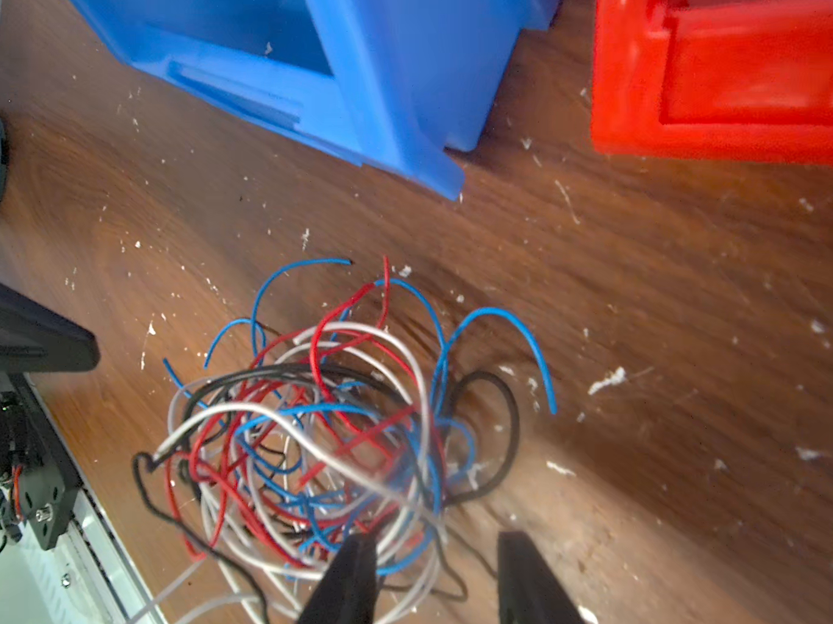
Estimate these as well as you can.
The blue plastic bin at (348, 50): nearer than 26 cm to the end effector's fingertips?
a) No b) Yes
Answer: b
